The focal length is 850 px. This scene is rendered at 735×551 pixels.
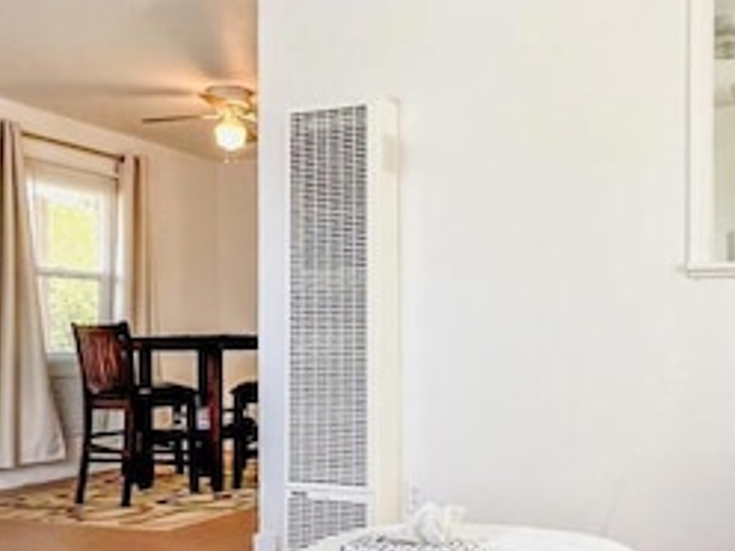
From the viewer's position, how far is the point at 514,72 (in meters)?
2.97

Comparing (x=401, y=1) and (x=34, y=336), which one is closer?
(x=401, y=1)

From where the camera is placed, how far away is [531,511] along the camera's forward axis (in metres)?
2.81

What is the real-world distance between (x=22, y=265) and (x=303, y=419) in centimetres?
300

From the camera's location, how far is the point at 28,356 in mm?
5519

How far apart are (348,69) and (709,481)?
199 cm

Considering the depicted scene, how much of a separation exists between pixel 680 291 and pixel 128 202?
467cm

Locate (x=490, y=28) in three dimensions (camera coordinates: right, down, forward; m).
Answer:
(0.45, -0.86, 3.03)

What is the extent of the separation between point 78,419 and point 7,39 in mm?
2445

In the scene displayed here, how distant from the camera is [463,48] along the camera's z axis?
10.1ft

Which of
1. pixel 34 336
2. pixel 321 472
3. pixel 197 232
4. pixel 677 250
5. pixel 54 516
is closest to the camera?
pixel 677 250

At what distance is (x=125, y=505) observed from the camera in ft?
15.3

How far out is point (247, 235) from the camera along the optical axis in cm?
729

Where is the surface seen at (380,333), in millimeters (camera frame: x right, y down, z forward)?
(62, 210, 3045)

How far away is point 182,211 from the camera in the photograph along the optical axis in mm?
7052

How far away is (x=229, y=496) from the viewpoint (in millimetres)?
4815

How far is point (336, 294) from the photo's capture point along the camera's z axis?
3.14 metres

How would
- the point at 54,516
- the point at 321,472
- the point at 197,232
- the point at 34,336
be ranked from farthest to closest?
1. the point at 197,232
2. the point at 34,336
3. the point at 54,516
4. the point at 321,472

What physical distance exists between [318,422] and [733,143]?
356cm

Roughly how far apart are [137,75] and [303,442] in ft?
9.42

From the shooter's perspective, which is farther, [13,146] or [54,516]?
[13,146]

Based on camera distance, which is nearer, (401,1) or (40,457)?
(401,1)

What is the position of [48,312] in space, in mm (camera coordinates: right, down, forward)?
(-1998, 265, 5962)
